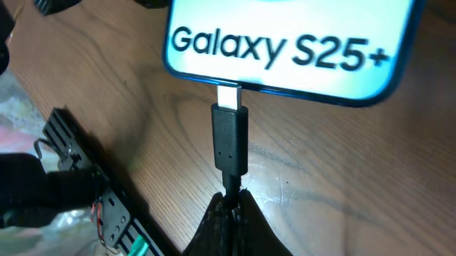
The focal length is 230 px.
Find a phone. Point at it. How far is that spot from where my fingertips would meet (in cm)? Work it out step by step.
Where the fingertips would meet: at (225, 211), depth ≈ 9.5 cm
Phone: at (315, 50), depth ≈ 6.0 cm
Ahead = object depth - fingertip depth = 6.0 - 9.5 = -3.5 cm
Right of the fingertips ≈ 2.4 cm
Down from the fingertips ≈ -5.5 cm
Total distance = √(ahead² + right² + down²) = √((-3.5)² + 2.4² + (-5.5)²) = 6.9 cm
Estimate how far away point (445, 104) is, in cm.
21.1
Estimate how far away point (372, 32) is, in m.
0.06
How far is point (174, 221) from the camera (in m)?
0.33
